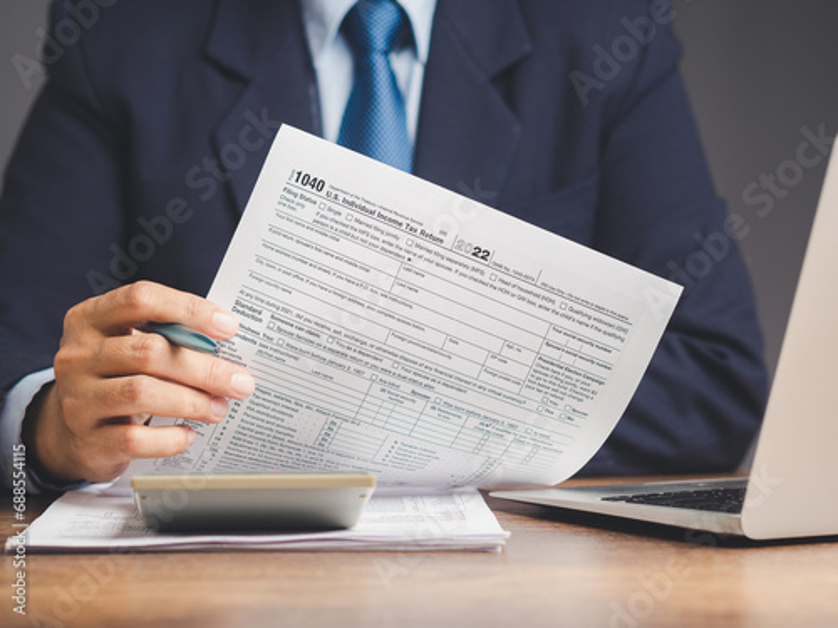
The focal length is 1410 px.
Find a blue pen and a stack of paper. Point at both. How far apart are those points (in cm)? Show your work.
Blue pen: pixel (181, 337), depth: about 69.8 cm
Stack of paper: pixel (372, 530), depth: about 66.0 cm
Offset in the image plane: about 13.2 cm
Depth offset = 69.8 - 66.0 = 3.8 cm
Total distance = sqrt(offset in the image plane^2 + depth offset^2) = sqrt(13.2^2 + 3.8^2) = 13.7 cm
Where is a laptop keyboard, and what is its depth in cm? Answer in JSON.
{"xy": [691, 499], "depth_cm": 70.6}
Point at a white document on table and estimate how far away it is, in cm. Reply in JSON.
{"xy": [416, 332], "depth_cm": 69.9}
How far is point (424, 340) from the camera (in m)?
0.701
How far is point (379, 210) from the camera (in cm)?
68.5
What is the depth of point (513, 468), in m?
0.769
